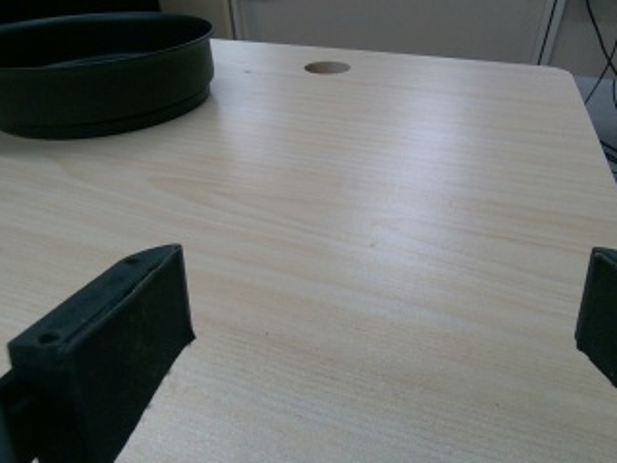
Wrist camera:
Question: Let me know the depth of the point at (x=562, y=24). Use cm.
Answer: 131.7 cm.

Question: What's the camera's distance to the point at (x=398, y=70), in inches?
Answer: 16.0 in.

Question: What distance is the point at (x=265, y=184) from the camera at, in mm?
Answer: 246 mm.

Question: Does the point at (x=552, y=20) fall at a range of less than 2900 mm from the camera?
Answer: Yes.

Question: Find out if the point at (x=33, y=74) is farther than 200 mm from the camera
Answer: Yes.

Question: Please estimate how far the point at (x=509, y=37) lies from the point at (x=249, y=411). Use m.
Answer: 1.654 m.

